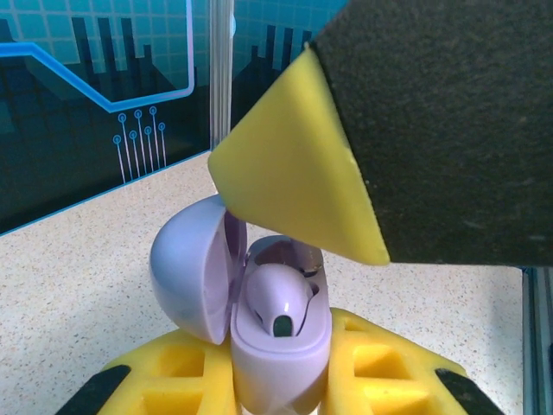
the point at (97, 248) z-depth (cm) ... 51.0
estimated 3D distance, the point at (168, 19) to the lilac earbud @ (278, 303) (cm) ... 74.0
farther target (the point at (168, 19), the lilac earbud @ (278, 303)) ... point at (168, 19)
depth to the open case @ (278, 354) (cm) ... 5.8
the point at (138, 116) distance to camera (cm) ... 67.9
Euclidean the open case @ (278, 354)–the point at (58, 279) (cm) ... 49.6
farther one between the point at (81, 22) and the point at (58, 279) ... point at (81, 22)
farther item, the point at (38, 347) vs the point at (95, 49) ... point at (95, 49)
